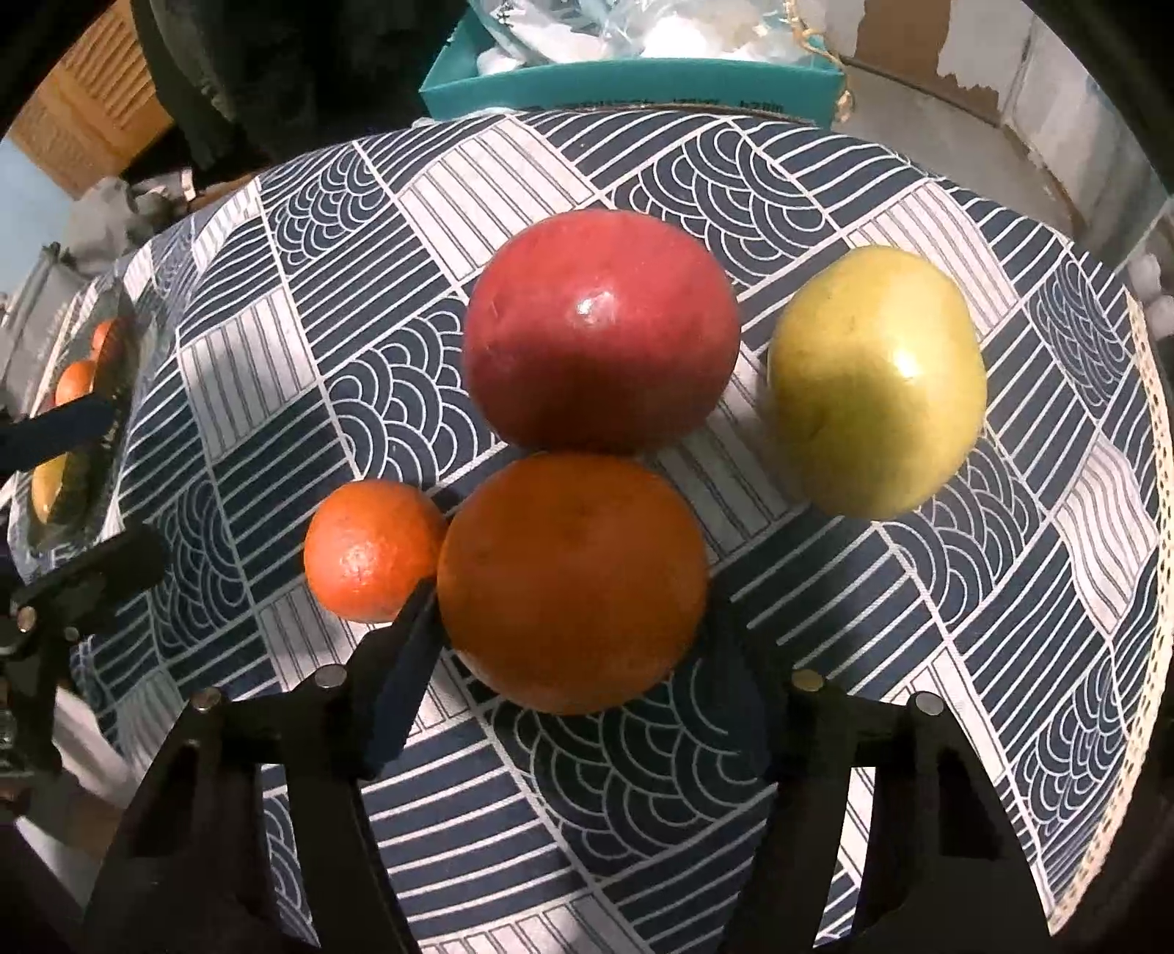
- Edge to edge, how wide is the large round orange @ (x=572, y=577)?
- Approx. 6.2 cm.
